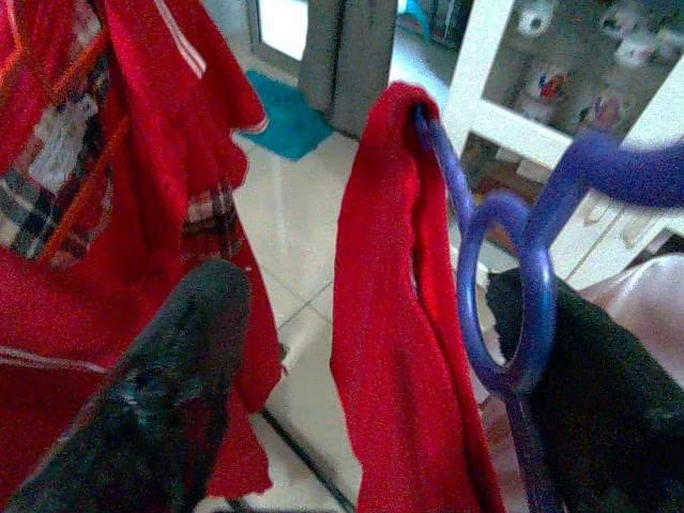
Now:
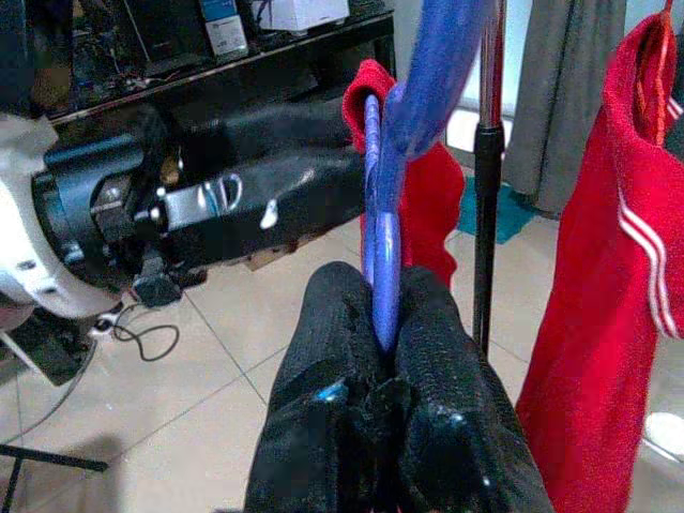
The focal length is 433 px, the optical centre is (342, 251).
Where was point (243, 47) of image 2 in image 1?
out of view
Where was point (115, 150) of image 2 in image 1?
out of view
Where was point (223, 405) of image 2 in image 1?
out of view
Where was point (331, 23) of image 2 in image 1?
out of view
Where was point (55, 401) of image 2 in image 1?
out of view
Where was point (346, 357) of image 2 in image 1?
on the gripper
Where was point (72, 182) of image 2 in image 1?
out of view
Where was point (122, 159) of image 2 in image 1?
out of view
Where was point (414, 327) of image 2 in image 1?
on the gripper
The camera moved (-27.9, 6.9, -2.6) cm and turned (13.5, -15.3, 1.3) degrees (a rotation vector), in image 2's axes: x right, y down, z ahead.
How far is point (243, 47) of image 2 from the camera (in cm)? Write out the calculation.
Same point in image 1: out of view, so can't triangulate
Estimated depth ≈ 119.7 cm
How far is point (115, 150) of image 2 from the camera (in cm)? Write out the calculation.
Same point in image 1: out of view, so can't triangulate
Estimated depth ≈ 13.2 cm
